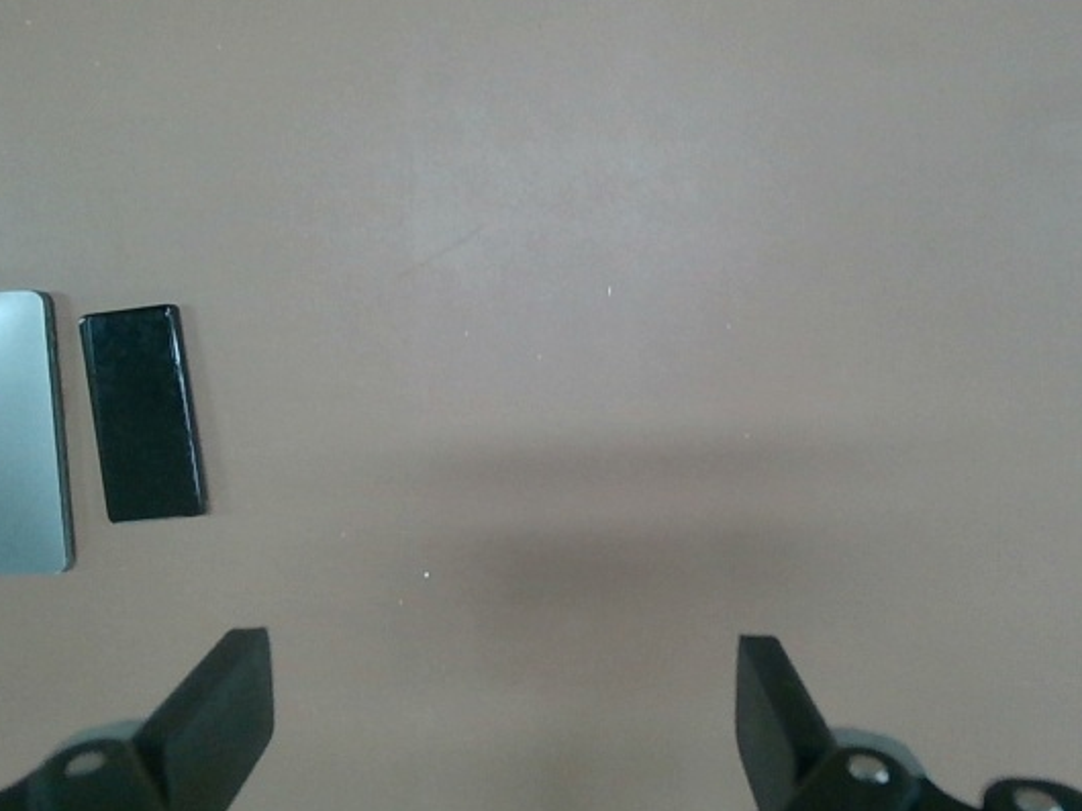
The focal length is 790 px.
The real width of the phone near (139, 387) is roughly 7cm.
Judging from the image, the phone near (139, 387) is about 16cm long.
